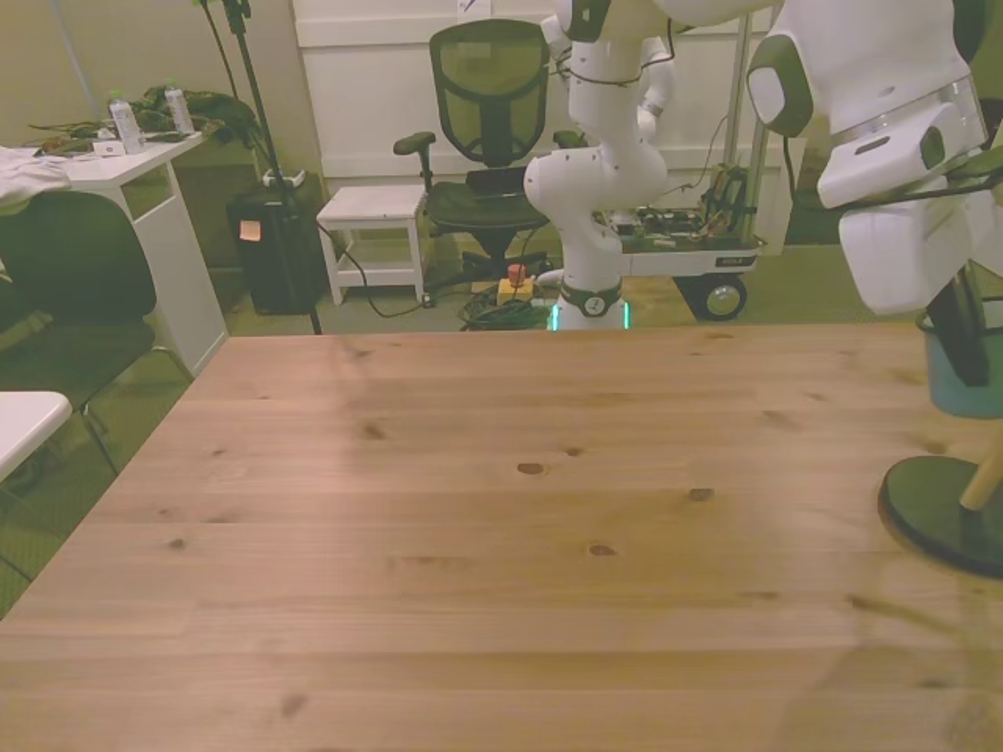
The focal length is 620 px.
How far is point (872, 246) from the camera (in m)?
0.412
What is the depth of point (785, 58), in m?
0.475
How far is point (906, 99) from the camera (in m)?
0.413
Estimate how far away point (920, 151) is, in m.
0.389
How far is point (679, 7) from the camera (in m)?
0.654
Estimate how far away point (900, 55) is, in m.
0.408
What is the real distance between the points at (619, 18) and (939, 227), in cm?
52.4
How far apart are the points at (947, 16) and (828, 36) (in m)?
0.070
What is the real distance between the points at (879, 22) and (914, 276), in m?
0.168
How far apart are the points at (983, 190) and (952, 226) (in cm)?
8.5
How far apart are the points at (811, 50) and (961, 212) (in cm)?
16.4
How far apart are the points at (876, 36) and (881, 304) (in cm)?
17.7
